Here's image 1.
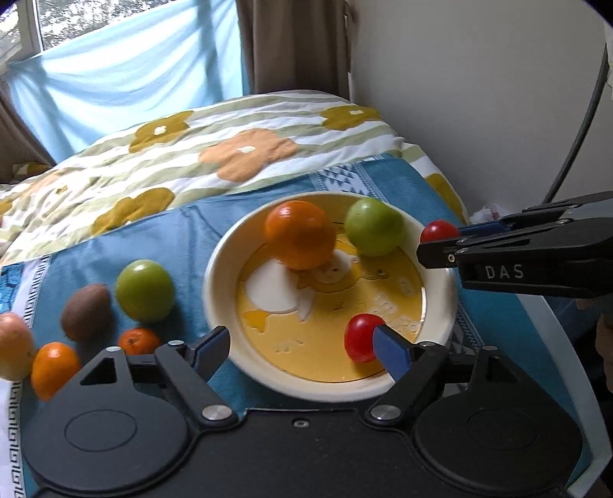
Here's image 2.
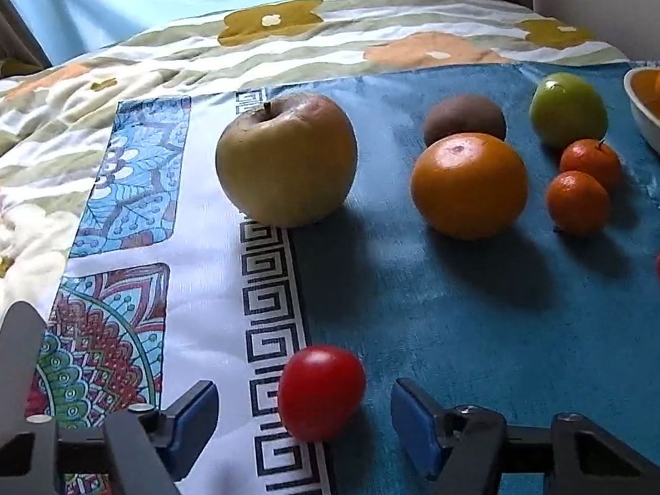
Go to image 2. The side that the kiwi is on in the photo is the right.
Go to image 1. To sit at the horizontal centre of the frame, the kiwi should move right.
